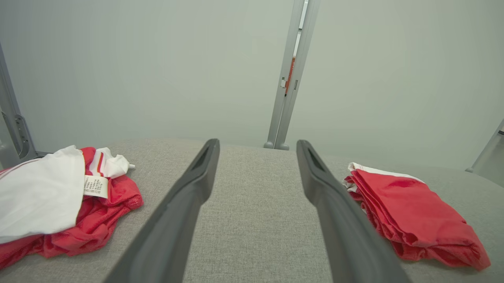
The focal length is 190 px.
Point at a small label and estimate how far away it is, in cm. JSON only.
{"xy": [95, 182], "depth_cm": 22.9}
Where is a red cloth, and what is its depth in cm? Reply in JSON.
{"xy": [83, 239], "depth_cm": 17.9}
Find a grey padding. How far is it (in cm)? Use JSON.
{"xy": [258, 242], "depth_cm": 23.6}
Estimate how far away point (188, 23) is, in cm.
61.2
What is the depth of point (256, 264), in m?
0.212
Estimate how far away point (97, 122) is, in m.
0.737
